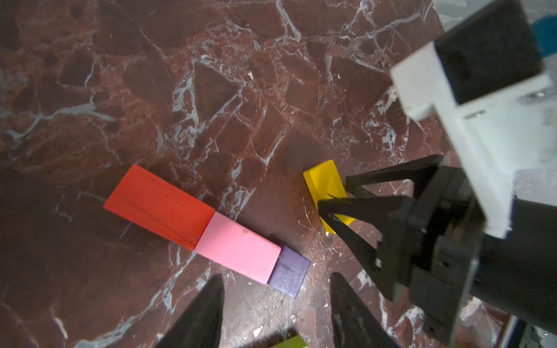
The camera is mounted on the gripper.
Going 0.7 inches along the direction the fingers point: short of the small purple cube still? yes
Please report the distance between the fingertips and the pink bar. roughly 2.3 inches
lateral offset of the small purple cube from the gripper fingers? 0.3 inches to the right
